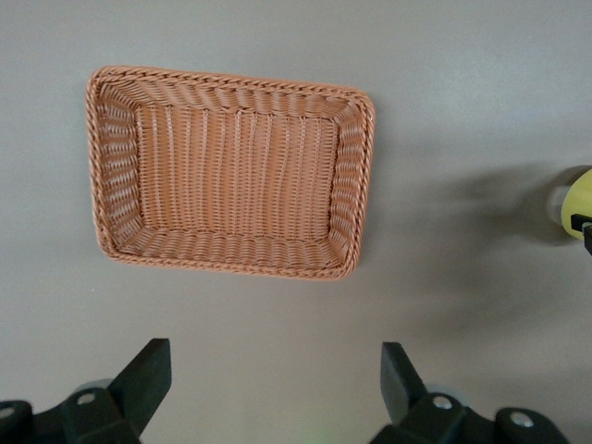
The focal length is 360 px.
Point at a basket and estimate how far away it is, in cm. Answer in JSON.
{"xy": [231, 171], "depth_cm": 50.1}
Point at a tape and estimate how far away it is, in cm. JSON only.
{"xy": [578, 199], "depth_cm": 46.9}
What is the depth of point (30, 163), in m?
0.497
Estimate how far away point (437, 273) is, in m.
0.548
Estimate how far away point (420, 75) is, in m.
0.475
